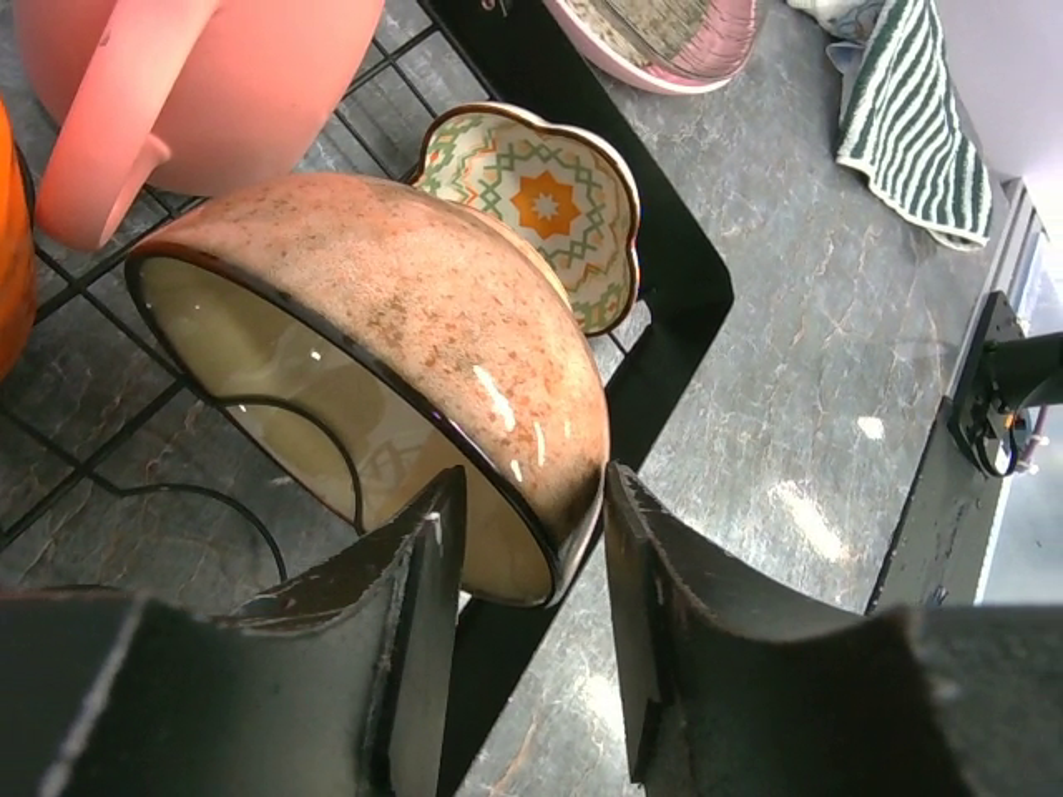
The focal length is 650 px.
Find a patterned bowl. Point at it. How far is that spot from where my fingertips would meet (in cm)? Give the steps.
Where the fingertips would meet: pixel (533, 482), depth ≈ 14.9 cm
Patterned bowl: pixel (552, 181), depth ≈ 25.2 cm
Forward = object depth - fingertip depth = 25.2 - 14.9 = 10.3 cm
Right of the fingertips ≈ 0.6 cm
Down from the fingertips ≈ -10.4 cm
Straight-line distance = √(forward² + right² + down²) = √(10.3² + 0.6² + (-10.4)²) = 14.6 cm
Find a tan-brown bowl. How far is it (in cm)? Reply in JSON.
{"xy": [386, 341], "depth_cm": 11.0}
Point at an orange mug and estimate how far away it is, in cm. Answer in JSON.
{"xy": [17, 208], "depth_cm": 11.9}
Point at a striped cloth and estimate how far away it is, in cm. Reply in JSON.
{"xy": [902, 136], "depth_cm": 52.1}
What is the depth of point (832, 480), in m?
0.43
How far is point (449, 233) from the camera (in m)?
0.13
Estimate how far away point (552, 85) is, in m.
0.26
